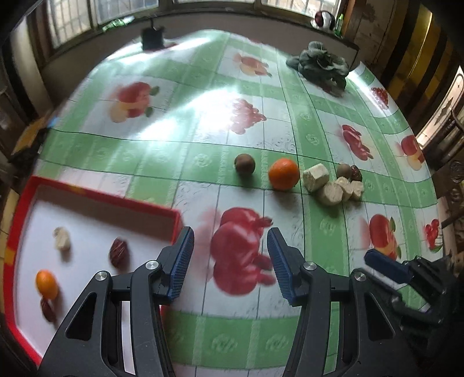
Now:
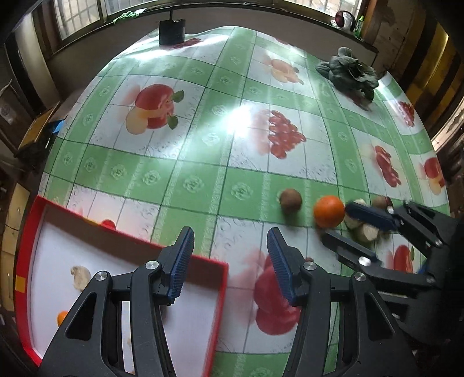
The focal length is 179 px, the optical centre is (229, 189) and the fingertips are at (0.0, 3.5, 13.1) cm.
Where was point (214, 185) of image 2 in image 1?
[179, 157]
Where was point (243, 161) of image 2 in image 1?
[205, 138]
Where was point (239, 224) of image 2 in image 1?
[198, 186]
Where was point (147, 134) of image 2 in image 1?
[127, 122]
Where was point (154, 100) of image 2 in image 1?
[134, 95]
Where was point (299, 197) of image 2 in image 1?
[252, 160]
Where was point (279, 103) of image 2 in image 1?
[244, 92]
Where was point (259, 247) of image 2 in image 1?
[215, 206]
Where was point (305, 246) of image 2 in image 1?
[262, 207]
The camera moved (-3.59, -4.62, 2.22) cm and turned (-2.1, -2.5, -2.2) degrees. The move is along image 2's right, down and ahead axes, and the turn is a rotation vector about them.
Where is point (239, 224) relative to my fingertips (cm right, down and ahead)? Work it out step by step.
In image 1: (198, 186)
Lens distortion: small
Without the rotation = (198, 186) rotated by (2.1, 2.5, 2.2) degrees = (206, 178)
Parallax in y = 178 - 224 = -46 px
Pixels from centre = 178 - 189 = -11 px
Depth = (focal length × move down - pixels from centre × move ahead) / parallax = (179 × (-4.62) - (-11) × 2.22) / (-46) = (-826.98 - (-24.42)) / (-46) = -802.56 / (-46) = 17.4 cm
Right of the camera = (x - centre x) × depth / focal length = (239 - 229) × 17.4 / 179 = 1.0 cm
Down from the camera = (y - centre y) × depth / focal length = (224 - 189) × 17.4 / 179 = 3.4 cm
Offset = (right, down, depth) - fingertips = (1.0, 3.4, 17.4) - (0.0, 3.5, 13.1) = (1.0, -0.1, 4.3) cm
Is that point where the fingertips would close? no
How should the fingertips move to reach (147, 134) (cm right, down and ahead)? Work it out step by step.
In image 1: (127, 122)
Lens distortion: too large to triangulate
Depth ≈ 21.4 cm
Right of the camera ≈ -11.1 cm
Down from the camera ≈ -7.5 cm
Offset = (right, down, depth) - fingertips = (-11.1, -7.5, 21.4) - (0.0, 3.5, 13.1) = (-11.1, -11.0, 8.3) cm
Is that point where the fingertips would close? no
